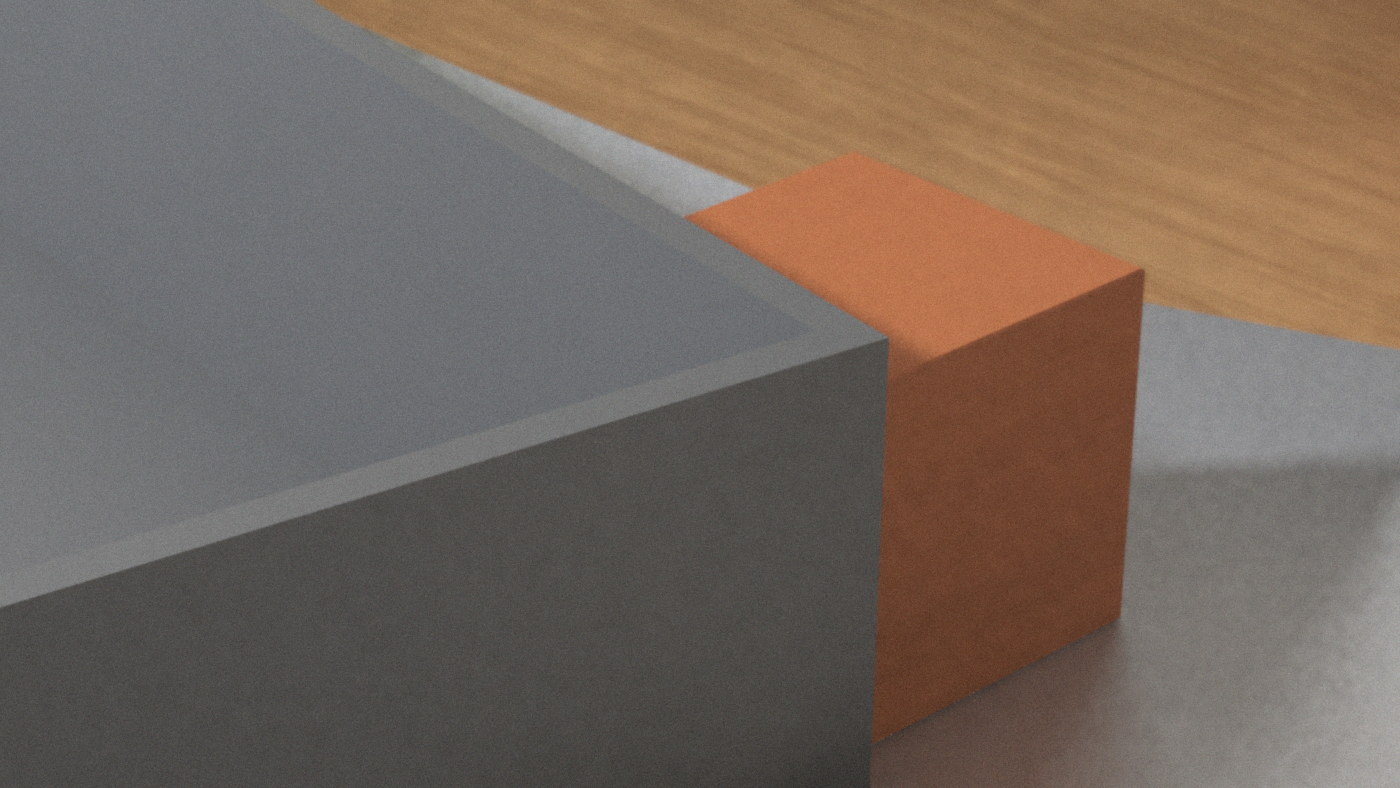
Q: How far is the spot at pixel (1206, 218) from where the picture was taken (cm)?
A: roughly 230.4 centimeters
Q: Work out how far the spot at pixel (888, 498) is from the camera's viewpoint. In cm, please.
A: roughly 59.6 centimeters
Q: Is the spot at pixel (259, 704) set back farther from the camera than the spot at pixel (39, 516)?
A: no
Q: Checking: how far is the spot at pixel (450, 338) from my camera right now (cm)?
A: roughly 64.2 centimeters
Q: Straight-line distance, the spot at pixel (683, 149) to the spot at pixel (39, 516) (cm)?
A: roughly 172.0 centimeters
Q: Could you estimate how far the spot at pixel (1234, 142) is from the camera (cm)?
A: roughly 239.9 centimeters
